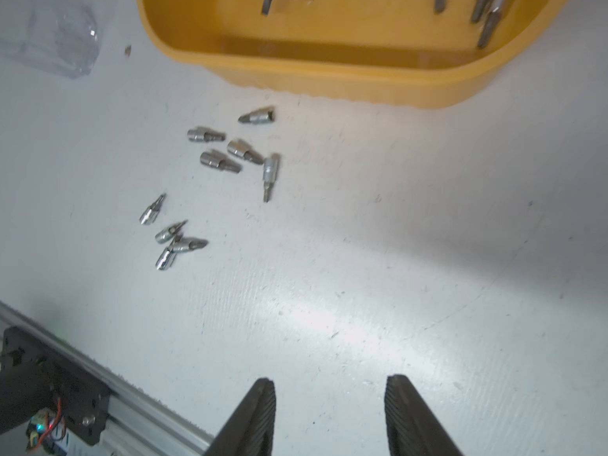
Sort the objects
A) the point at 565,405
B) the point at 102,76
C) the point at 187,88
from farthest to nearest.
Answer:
the point at 102,76 > the point at 187,88 > the point at 565,405

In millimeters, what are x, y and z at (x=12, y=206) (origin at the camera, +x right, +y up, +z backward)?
(-353, 25, -319)

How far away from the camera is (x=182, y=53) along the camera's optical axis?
0.160 meters

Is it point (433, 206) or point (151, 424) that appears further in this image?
point (151, 424)

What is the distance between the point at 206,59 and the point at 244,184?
0.295 ft

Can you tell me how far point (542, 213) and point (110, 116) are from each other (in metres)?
0.368

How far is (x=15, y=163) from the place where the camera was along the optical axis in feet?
1.030

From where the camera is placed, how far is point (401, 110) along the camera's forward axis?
0.610 feet

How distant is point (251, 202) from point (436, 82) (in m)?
0.152

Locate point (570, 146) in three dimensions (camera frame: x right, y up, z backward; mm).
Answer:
(160, 46, -158)

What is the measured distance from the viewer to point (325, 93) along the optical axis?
0.190m

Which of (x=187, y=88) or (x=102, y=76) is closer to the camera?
(x=187, y=88)

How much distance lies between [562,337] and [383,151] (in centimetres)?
15.6

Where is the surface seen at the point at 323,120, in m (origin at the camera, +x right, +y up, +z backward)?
(0.015, 0.076, -0.203)

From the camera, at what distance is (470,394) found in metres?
0.176

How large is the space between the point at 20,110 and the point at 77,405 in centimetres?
31.8

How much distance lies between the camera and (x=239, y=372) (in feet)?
0.762

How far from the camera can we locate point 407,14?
17.9 cm

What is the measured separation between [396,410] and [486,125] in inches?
6.79

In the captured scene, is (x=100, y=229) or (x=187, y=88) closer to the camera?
(x=187, y=88)

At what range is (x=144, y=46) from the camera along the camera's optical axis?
0.246 metres

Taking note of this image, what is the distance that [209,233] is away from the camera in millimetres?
236

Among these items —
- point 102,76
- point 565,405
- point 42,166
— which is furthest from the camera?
point 42,166
